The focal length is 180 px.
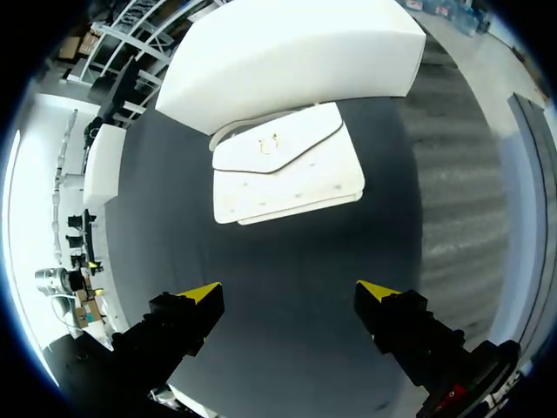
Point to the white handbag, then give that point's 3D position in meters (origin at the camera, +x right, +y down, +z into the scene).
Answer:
(287,170), at (-0.001, -0.054, 0.212)

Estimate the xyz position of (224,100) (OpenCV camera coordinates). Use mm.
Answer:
(-97, -177, 231)

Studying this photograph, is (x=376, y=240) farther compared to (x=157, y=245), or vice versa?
(x=157, y=245)

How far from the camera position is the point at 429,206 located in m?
0.206

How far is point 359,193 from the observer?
23.6 cm

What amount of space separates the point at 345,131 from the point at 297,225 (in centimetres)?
14.7

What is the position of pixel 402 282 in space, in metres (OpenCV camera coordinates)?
(0.166, 0.096, 0.217)

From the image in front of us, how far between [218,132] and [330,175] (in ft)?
0.765

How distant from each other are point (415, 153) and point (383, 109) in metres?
0.085

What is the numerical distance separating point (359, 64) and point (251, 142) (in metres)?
0.186

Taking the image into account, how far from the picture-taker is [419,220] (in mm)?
212

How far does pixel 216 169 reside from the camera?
24.8cm

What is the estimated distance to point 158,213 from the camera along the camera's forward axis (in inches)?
15.31

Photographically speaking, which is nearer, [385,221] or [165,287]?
[385,221]

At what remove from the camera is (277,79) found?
20.3 centimetres

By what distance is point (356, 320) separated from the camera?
9.34 inches

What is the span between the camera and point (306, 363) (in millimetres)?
261

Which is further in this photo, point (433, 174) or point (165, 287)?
point (165, 287)
